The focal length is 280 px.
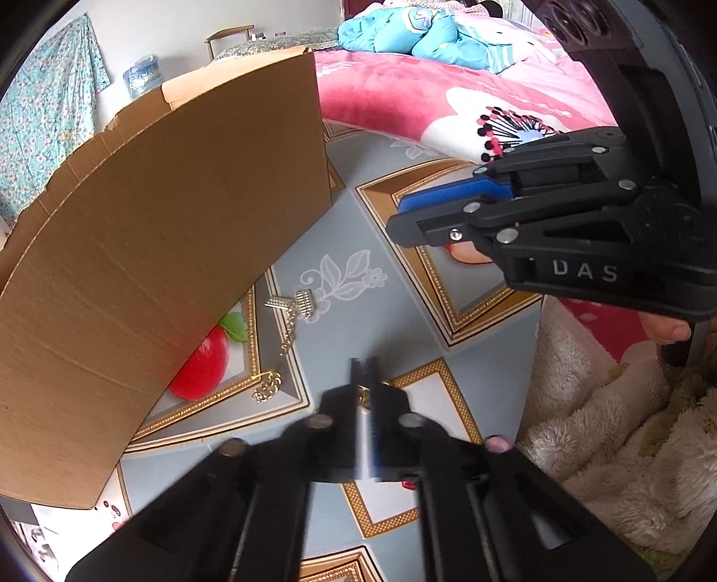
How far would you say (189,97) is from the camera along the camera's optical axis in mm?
158

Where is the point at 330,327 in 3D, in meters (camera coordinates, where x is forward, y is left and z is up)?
(0.142, 0.015, -0.013)

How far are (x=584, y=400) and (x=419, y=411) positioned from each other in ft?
0.46

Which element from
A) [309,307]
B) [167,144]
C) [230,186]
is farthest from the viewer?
[309,307]

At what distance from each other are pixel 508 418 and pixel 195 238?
168mm

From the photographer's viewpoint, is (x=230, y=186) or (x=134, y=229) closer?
(x=134, y=229)

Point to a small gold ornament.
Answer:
[365,394]

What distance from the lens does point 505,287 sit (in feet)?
0.49

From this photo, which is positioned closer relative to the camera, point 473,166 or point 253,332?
point 253,332

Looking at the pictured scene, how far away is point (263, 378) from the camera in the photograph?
0.423 feet

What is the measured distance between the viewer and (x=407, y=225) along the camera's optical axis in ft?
0.40

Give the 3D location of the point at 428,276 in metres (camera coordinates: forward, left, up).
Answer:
(0.155, -0.040, 0.014)

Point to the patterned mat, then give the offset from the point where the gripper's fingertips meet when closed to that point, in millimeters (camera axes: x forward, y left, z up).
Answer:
[359,224], offset (47, 0, 86)

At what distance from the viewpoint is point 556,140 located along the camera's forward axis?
9.6cm

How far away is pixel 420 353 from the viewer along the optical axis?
0.13 m

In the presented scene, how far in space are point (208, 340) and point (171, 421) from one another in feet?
0.18

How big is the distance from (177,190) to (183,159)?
1.2cm

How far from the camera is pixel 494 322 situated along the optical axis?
0.454ft

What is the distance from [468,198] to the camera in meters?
0.10
